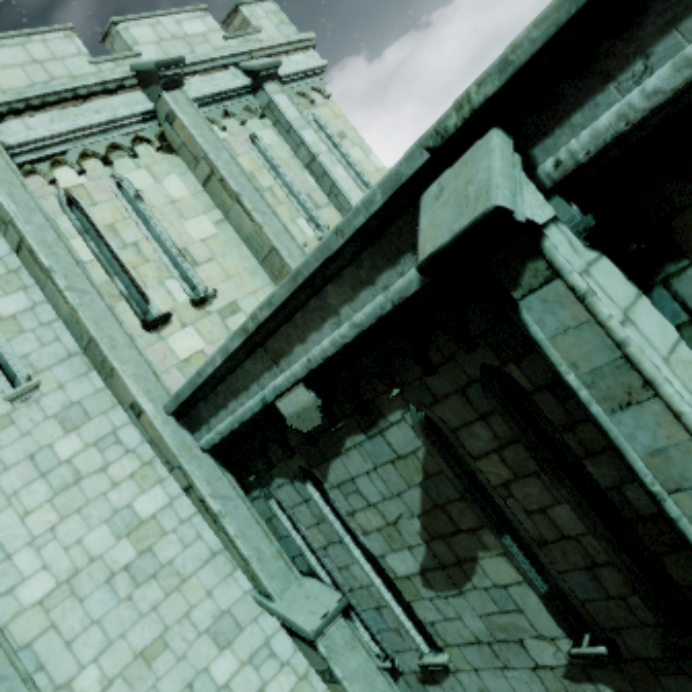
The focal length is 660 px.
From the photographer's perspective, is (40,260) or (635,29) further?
(40,260)

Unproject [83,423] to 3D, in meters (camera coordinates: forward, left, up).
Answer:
(8.24, 3.46, -1.00)

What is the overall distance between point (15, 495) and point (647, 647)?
6.55 meters

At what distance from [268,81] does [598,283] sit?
1039cm

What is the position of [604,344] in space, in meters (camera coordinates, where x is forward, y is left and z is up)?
(4.41, -1.57, 0.02)

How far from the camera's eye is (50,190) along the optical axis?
947 cm

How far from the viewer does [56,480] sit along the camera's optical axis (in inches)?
304

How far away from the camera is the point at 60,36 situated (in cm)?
1055

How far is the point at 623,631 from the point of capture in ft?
19.6

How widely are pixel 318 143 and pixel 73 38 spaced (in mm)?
4895

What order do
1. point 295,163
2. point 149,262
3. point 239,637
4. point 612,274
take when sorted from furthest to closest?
point 295,163, point 149,262, point 239,637, point 612,274

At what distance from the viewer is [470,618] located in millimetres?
7062

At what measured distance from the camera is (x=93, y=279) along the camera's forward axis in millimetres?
8586

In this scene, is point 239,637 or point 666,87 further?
point 239,637

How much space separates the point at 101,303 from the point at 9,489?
2.65m

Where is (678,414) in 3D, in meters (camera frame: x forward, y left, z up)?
(4.30, -1.94, -0.40)

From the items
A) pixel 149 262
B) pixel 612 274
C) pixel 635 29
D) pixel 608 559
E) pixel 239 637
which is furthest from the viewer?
pixel 149 262

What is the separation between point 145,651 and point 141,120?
829 cm

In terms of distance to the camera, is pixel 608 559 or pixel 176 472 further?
pixel 176 472

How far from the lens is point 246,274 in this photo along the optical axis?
10942 mm

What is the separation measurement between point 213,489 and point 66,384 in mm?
2398

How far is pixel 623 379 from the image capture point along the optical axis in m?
4.44

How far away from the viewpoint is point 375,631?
823cm
